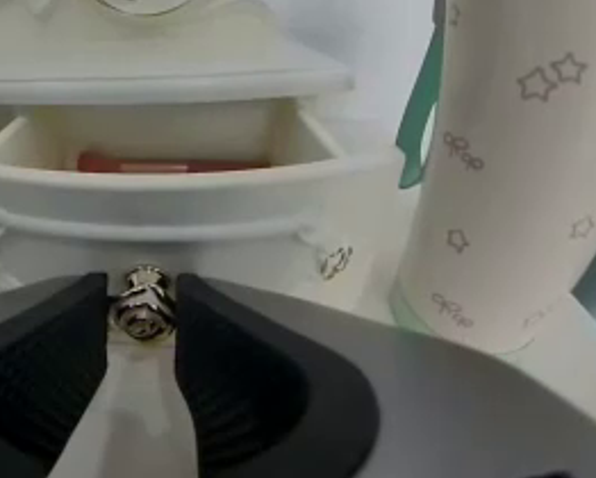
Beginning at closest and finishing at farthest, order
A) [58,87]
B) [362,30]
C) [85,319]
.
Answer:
[85,319] → [58,87] → [362,30]

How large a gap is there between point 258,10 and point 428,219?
0.197m

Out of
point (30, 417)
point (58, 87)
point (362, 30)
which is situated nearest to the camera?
point (30, 417)

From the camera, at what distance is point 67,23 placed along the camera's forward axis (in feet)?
0.589

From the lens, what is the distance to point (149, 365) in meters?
0.138

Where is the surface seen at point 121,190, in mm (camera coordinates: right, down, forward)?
(-51, -12, 93)

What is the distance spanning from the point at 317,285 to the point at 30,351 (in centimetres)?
10.2

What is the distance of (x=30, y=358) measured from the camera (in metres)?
0.066

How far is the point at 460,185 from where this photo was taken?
11.7 centimetres

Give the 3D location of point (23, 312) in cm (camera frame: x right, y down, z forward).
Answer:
(-6.4, 2.4, 7.0)

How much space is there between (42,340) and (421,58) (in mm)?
375

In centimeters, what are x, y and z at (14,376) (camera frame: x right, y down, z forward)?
(-5.7, 3.6, 6.1)

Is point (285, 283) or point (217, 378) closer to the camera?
point (217, 378)

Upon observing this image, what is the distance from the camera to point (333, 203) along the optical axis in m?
0.125

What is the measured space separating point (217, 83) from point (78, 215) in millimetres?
79

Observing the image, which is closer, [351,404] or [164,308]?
[351,404]

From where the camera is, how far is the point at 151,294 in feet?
0.348

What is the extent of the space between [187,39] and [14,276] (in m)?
0.202

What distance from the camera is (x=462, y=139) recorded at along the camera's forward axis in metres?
0.110

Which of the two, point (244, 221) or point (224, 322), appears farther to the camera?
point (244, 221)

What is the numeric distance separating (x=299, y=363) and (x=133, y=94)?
4.48 inches

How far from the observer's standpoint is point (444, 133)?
0.117 meters

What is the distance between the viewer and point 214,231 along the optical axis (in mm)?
112
